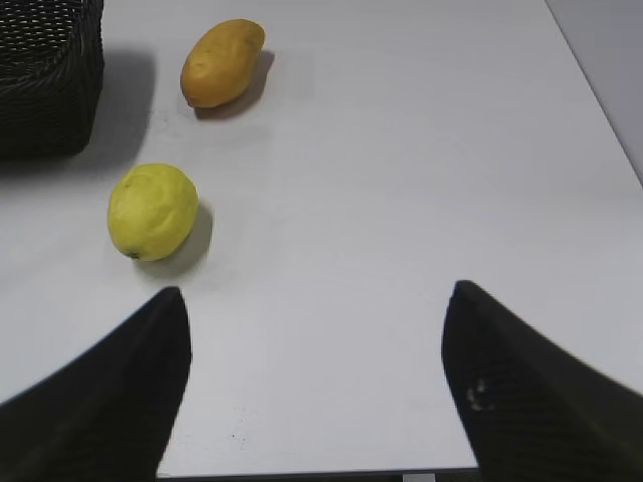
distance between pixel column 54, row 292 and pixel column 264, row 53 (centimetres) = 33.0
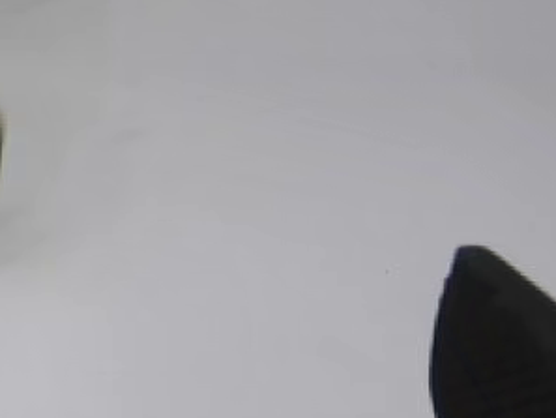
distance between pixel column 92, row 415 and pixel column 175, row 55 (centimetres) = 17.6
